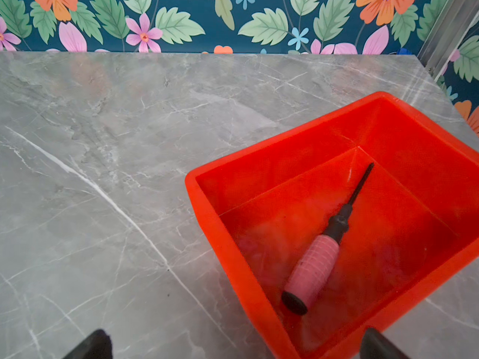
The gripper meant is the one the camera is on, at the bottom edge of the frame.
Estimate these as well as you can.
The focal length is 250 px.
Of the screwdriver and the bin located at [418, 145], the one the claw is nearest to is the screwdriver.
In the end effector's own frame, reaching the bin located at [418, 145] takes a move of 6.3 inches to the right, 1.4 inches up and 5.5 inches forward.
